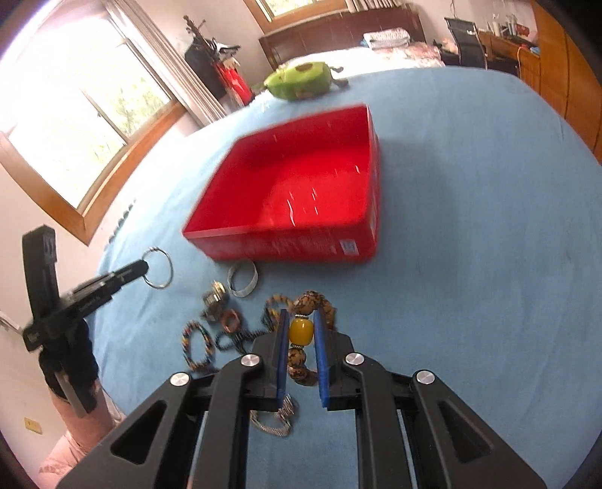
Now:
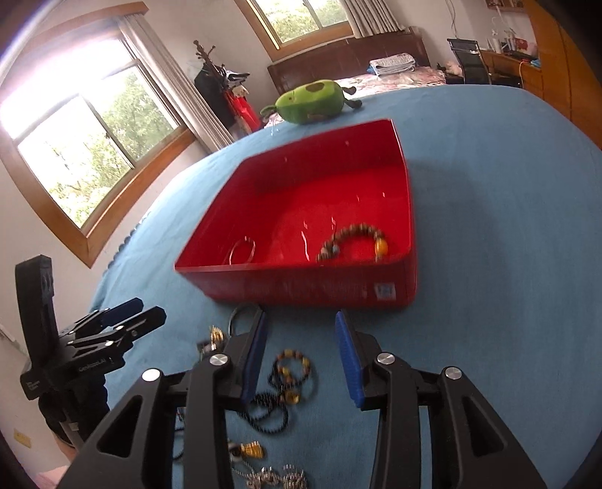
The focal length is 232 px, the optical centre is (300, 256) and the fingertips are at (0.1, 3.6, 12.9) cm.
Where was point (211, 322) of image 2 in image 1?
[213, 278]
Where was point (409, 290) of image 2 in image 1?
[369, 246]
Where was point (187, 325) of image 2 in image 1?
[192, 283]
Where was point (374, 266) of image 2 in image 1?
[337, 226]
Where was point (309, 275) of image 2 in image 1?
[291, 233]
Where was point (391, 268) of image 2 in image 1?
[353, 227]
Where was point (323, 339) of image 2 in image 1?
[303, 285]
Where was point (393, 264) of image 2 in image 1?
[354, 224]
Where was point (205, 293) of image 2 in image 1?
[207, 254]
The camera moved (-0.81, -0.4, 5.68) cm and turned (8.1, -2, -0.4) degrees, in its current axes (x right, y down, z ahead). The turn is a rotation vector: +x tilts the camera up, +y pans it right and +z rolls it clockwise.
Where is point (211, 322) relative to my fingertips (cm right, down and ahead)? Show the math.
In image 1: (213, 278)
Lens distortion: too large to triangulate
Depth by eye: about 25.8 cm
Right of the camera: about -10.8 cm
Down from the camera: about 8.0 cm
From the fingertips = (right, down, depth) - fingertips = (-10.8, 8.0, 25.8) - (0.1, 3.6, 12.9) = (-10.9, 4.4, 12.9) cm
Between the fingers? no
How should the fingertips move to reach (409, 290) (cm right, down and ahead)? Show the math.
In image 1: (369, 246)
Lens distortion: too large to triangulate
Depth by eye: about 15.8 cm
Right of the camera: about 8.1 cm
Down from the camera: about 2.5 cm
From the fingertips = (right, down, depth) - fingertips = (8.1, 2.5, 15.8) - (0.1, 3.6, 12.9) = (8.0, -1.1, 2.9) cm
Between the fingers? no
